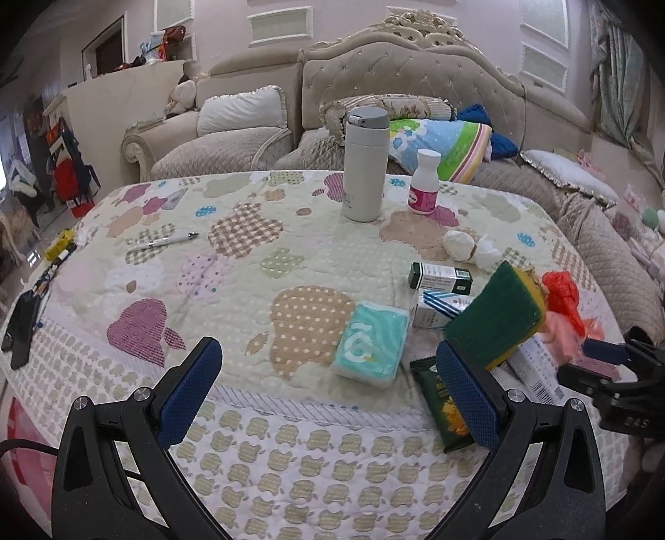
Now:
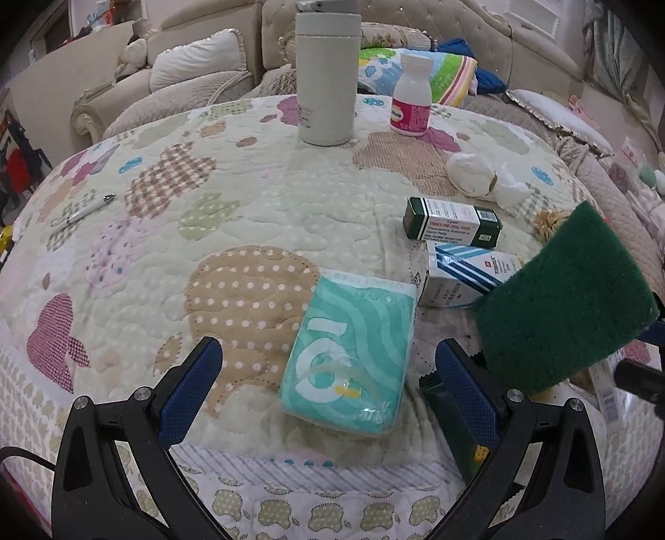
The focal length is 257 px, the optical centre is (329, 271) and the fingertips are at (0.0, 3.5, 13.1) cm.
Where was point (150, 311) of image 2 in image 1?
[243, 318]
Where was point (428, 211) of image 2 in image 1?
[423, 271]
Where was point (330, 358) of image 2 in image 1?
[362, 341]
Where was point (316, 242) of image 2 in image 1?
[354, 287]
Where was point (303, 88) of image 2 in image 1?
[348, 181]
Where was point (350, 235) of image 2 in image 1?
[375, 285]
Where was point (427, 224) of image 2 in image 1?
[422, 279]
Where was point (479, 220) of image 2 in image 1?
[456, 276]
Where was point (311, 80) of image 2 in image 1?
[354, 175]
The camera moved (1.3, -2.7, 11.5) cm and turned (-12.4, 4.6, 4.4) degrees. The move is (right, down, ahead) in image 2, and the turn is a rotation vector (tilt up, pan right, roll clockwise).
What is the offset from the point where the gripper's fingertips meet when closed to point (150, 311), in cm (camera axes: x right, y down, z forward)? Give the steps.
Same point in image 1: (243, 318)
Lens distortion: too large to triangulate
Estimated depth ~ 14.7 cm
Right of the camera ~ -12.5 cm
Down from the camera ~ 2.8 cm
Offset = (right, down, depth) - fingertips = (-12.5, 2.8, 14.7) - (0.0, 3.5, 13.1) = (-12.5, -0.7, 1.6) cm
Between the fingers? no
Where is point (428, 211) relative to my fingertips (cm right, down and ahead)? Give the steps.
Same point in image 1: (423, 271)
Lens distortion: small
Corrected for the turn = (423, 271) rotated by (12.4, -4.6, -4.4) degrees = (400, 209)
Disparity in x = 400 - 428 = -28 px
Pixels from centre = 400 - 329 = 71 px
Depth = (focal length * move right - pixels from centre * move ahead) / disparity = (257 * 1.3 - 71 * 11.5) / (-28) = (334.1 - 816.5) / (-28) = -482.4 / (-28) = 17.2 cm
Right of the camera ~ 7.2 cm
Down from the camera ~ -4.3 cm
Offset = (right, down, depth) - fingertips = (7.2, -4.3, 17.2) - (0.0, 3.5, 13.1) = (7.2, -7.8, 4.1) cm
Between the fingers? no
